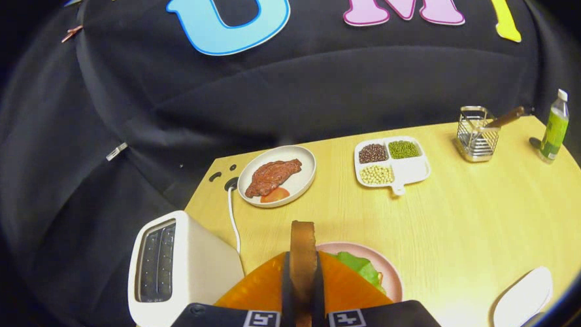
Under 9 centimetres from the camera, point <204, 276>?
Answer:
nope
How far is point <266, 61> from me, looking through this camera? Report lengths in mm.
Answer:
483
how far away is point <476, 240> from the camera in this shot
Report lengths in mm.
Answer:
226
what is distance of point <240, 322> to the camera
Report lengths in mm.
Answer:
58
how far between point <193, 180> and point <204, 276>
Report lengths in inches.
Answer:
29.6
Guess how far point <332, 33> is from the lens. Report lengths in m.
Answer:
0.404
